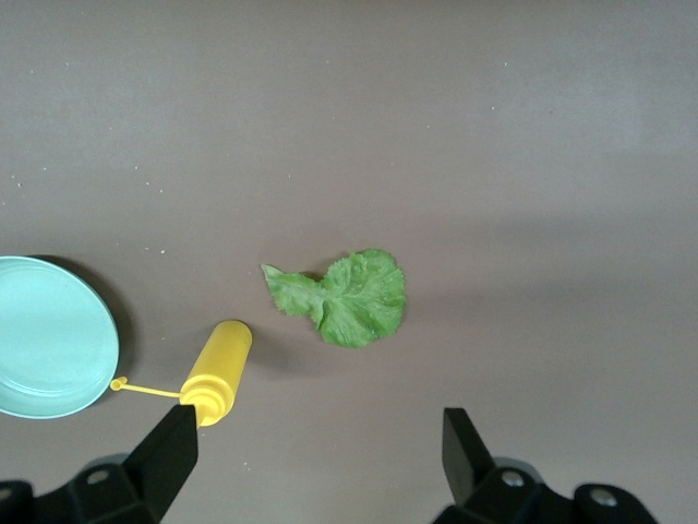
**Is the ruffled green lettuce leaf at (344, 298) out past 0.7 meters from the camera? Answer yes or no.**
no

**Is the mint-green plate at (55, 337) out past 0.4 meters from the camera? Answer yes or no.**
yes

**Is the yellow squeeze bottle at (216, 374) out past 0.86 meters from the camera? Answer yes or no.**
no

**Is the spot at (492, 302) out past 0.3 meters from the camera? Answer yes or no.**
yes

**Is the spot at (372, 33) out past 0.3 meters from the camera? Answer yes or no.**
yes

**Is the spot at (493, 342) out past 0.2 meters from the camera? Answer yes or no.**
yes

